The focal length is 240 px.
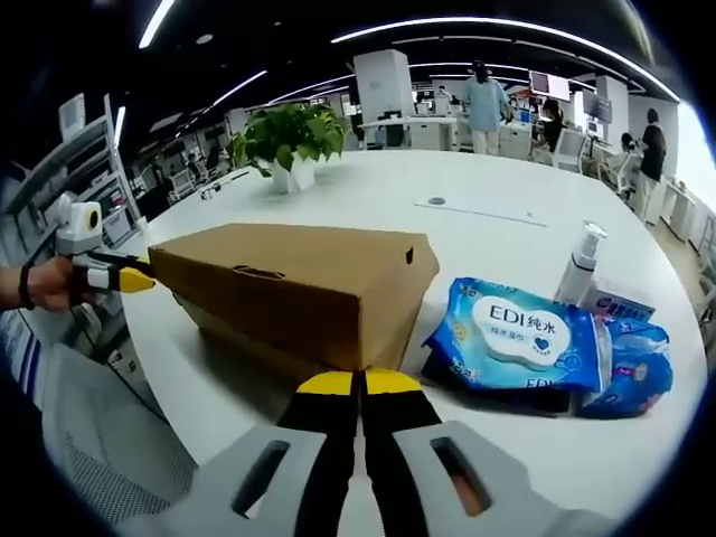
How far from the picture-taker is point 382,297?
108mm

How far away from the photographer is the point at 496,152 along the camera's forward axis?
83.08 inches

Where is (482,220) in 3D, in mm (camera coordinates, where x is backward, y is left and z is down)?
(-398, -233, -83)

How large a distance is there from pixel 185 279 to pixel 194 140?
6.910 m

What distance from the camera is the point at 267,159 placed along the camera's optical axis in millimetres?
601

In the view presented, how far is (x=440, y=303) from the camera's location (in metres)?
0.267

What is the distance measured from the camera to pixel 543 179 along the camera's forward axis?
0.552 metres

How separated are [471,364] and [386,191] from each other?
19.26 inches

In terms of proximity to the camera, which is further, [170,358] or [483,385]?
[170,358]

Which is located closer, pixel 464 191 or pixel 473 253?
pixel 473 253

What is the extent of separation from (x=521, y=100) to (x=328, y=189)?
21.268 ft

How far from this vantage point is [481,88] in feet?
5.577

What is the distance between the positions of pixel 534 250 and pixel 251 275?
1.296ft

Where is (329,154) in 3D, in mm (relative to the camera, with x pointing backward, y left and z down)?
(-698, 96, -353)

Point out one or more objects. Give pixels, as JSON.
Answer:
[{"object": "pump bottle", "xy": [577, 266]}]

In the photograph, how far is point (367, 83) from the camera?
13.761 ft

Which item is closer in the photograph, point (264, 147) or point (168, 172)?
point (264, 147)

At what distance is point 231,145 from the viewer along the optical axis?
0.574 m
